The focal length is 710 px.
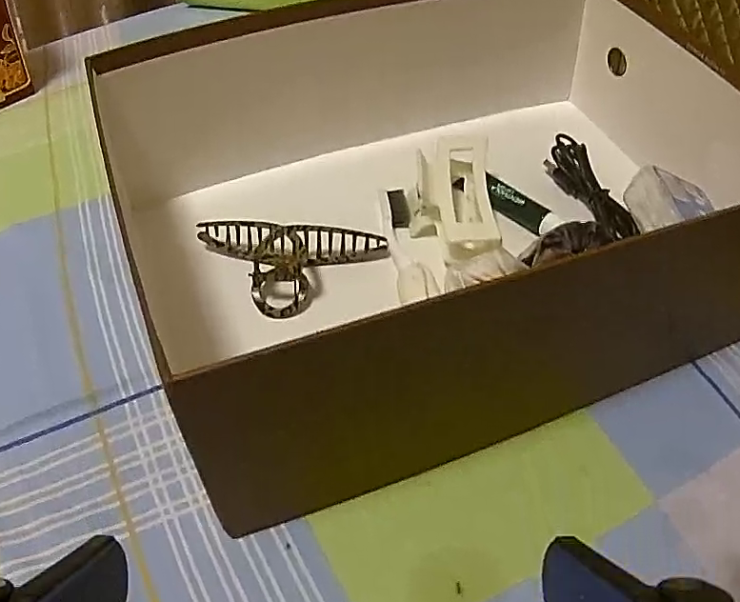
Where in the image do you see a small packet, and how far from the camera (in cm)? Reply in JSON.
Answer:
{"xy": [670, 201], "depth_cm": 37.4}

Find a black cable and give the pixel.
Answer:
(584, 196)

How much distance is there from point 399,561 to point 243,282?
183 mm

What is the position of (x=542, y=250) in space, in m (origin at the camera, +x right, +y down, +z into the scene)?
(0.091, -0.028, 0.370)

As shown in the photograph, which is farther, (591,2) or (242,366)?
(591,2)

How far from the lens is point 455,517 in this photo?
300 millimetres

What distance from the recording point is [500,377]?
0.280 m

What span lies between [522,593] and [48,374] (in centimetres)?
26.5

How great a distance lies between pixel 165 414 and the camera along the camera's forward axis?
1.113ft

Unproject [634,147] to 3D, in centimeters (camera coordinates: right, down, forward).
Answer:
(18.4, -11.0, 46.5)

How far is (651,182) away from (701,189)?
2.04 inches

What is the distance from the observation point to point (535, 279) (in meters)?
0.242

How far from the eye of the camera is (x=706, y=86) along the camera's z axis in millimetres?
380

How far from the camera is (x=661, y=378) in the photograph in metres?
0.351

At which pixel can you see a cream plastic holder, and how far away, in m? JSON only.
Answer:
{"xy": [460, 196], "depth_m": 0.401}

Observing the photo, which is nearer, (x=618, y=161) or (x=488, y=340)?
(x=488, y=340)

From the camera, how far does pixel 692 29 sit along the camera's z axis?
2.626 ft

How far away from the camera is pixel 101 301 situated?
1.277 feet

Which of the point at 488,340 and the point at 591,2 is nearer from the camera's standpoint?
the point at 488,340

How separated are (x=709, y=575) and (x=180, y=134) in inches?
14.72
